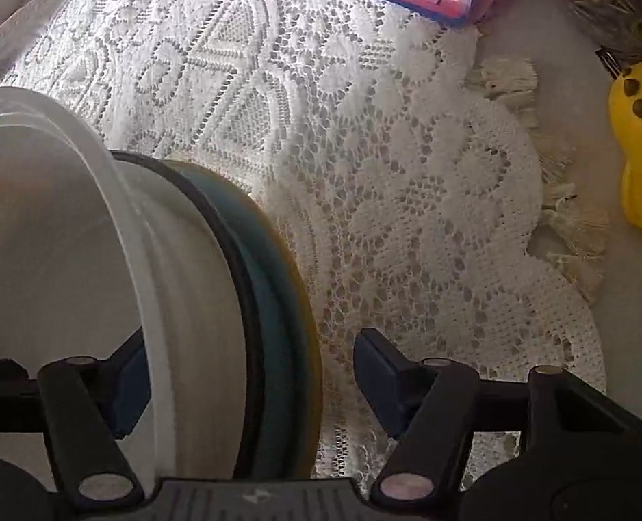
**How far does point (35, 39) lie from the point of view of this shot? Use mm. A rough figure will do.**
around 390 millimeters

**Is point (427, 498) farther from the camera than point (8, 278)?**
no

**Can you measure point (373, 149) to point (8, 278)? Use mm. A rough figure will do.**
around 146 millimeters

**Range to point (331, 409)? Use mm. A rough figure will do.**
around 180 millimeters

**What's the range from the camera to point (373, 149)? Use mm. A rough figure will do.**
around 204 millimeters

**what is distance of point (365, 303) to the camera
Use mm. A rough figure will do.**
around 186 millimeters

